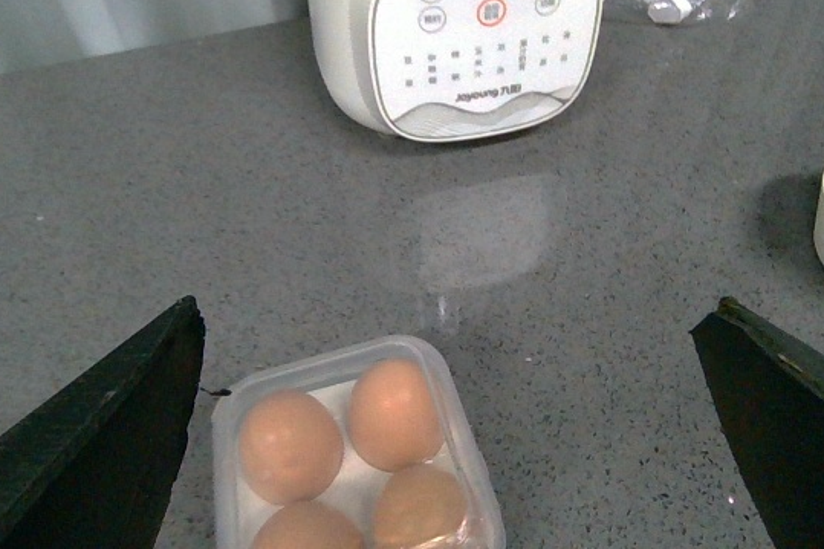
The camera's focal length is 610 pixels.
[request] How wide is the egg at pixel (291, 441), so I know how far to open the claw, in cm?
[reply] About 4.0 centimetres.
